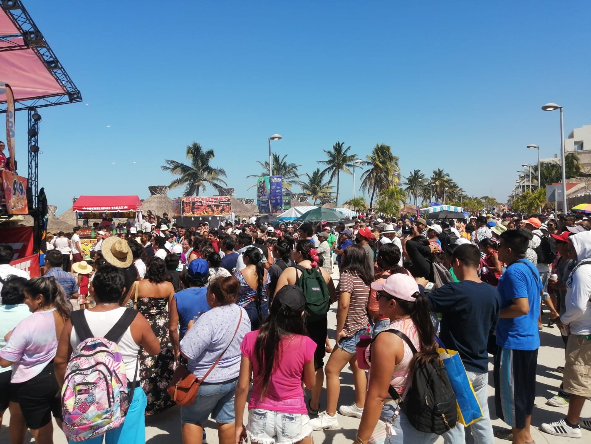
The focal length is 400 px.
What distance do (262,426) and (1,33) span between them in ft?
39.6

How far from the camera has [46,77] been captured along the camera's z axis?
44.5 feet

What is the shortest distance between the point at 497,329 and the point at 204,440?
112 inches

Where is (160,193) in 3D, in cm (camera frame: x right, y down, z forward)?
(-1232, -262, 3616)

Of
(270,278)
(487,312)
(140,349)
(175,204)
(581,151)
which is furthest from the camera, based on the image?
(581,151)

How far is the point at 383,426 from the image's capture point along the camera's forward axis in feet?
7.39

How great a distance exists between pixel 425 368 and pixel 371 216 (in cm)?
2751

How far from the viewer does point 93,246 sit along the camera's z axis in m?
14.4

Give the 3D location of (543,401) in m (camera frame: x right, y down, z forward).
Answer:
(2.79, 2.01, 4.45)

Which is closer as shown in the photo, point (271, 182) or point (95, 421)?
point (95, 421)

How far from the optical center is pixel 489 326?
2.87 meters

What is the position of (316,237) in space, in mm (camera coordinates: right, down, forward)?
(602, 435, 11242)

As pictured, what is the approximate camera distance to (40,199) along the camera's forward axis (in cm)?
1234

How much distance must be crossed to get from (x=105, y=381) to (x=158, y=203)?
3383 cm

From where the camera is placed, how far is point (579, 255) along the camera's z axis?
3789mm

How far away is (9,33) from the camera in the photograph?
33.3 feet

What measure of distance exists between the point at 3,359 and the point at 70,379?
1.01m

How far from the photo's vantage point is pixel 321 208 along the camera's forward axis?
17.7m

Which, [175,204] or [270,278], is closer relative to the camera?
[270,278]

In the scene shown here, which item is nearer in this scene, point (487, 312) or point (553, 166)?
point (487, 312)

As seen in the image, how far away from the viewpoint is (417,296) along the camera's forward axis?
2246mm

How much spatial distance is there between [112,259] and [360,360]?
374 centimetres

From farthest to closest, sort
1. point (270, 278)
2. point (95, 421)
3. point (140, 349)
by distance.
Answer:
point (270, 278), point (140, 349), point (95, 421)
